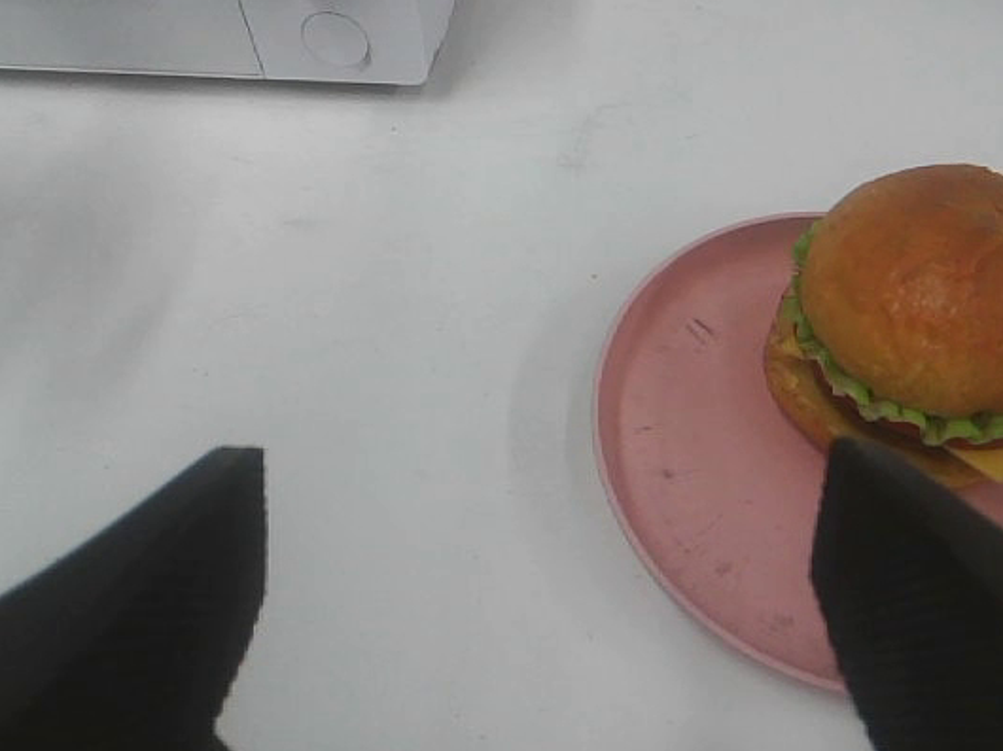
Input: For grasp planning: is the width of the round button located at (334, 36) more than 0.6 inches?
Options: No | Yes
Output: Yes
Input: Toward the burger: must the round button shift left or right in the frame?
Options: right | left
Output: right
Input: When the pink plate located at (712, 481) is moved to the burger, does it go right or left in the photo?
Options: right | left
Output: right
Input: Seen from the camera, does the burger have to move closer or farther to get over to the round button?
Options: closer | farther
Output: farther
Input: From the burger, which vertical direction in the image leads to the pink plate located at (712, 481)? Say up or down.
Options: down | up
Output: down
